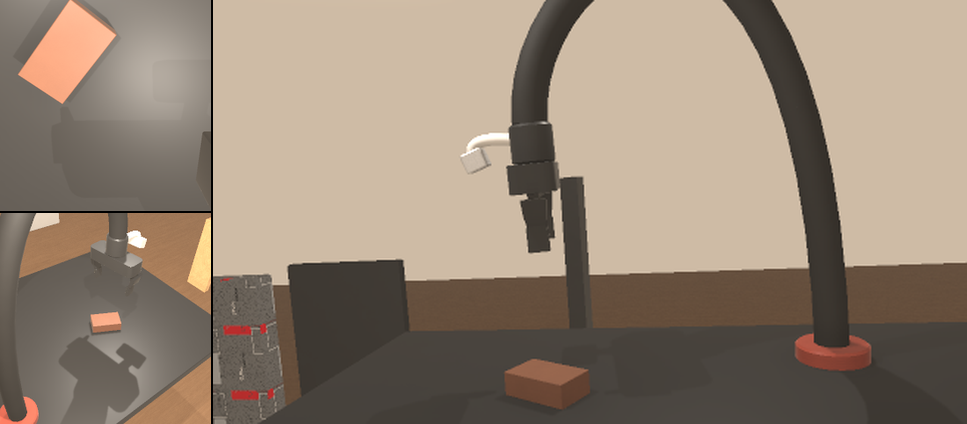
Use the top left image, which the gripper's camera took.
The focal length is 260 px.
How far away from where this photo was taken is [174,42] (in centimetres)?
26.7

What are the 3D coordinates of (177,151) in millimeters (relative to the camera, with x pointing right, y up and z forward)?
(87, -55, 325)

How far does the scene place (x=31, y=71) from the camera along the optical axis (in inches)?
9.73

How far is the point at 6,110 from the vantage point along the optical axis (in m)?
0.296

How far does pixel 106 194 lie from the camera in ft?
1.154

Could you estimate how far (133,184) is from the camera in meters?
0.346

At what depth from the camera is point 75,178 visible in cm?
33.9

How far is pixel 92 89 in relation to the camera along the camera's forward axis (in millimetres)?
288

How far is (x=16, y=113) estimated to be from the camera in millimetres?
298

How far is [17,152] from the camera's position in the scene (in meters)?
0.321

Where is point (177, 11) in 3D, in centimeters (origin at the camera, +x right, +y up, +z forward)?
(7.1, 9.4, 25.3)
